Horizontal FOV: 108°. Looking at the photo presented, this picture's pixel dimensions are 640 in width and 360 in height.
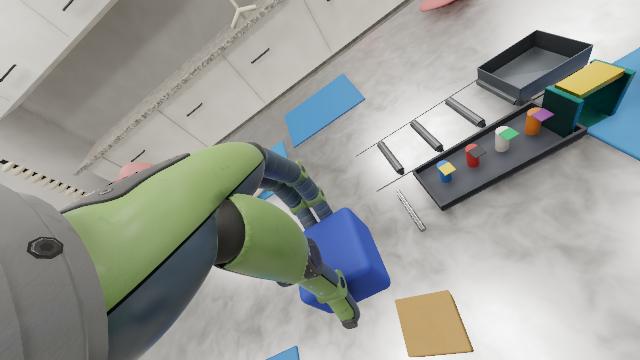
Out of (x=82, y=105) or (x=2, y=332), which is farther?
(x=82, y=105)

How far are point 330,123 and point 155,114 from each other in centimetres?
300.2

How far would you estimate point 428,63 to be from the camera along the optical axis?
34.21 inches

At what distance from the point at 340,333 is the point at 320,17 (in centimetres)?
313.7

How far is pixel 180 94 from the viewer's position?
2.913 metres

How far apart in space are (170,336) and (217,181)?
1.024 m

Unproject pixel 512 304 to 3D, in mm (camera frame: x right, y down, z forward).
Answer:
(344, 223, 420)

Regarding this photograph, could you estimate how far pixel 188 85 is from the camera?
9.406 ft

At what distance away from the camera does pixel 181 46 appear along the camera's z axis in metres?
3.509

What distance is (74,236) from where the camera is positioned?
4.4 centimetres

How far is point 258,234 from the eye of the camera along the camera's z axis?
0.081 meters

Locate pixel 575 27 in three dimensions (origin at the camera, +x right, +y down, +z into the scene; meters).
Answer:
(0.698, -0.417, 0.642)

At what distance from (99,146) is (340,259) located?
4.385m

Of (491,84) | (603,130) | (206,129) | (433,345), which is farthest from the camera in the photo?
(206,129)

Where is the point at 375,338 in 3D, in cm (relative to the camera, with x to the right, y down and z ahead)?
(11.8, 33.7, 49.9)

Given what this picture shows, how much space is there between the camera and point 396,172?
2.240 feet

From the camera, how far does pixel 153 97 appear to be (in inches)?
121.80

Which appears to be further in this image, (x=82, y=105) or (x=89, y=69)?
(x=82, y=105)

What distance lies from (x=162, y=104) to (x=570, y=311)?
144.82 inches

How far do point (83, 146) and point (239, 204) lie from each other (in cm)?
560.7

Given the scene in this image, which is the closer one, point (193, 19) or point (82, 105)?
point (193, 19)

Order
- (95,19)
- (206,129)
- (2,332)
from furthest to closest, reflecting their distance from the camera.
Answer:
(206,129), (95,19), (2,332)

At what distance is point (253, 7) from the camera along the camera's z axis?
259.4cm
